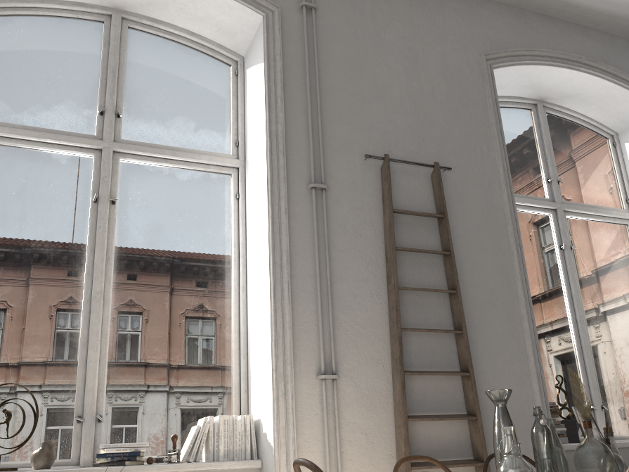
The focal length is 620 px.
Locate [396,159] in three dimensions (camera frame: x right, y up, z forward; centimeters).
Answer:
(54, 50, 411)

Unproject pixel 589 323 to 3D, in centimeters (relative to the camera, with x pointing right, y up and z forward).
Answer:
(223, -71, 502)

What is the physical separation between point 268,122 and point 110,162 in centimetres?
102

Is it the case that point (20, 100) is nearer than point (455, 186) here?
Yes

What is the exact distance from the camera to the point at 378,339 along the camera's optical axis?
3.67m

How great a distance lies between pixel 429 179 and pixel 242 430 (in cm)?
204

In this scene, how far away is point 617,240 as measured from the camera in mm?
5480

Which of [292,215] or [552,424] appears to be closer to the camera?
[552,424]

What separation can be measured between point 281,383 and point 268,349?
0.21 m

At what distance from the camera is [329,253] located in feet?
12.3

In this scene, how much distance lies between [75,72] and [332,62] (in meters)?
1.69

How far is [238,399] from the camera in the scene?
373 cm

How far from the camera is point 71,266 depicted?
12.0 feet

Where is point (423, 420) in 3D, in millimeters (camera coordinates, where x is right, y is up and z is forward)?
(614, -1038, 3483)

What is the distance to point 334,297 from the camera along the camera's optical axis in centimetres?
366

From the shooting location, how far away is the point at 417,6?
15.7 ft

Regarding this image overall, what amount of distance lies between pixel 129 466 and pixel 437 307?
2.01 meters

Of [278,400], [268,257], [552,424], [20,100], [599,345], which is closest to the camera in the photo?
[552,424]

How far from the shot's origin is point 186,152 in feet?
13.6

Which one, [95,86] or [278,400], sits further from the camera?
[95,86]

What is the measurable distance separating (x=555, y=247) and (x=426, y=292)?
183cm

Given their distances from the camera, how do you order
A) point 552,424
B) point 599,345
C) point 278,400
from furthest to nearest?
point 599,345 > point 278,400 > point 552,424

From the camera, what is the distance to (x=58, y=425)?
3344 mm
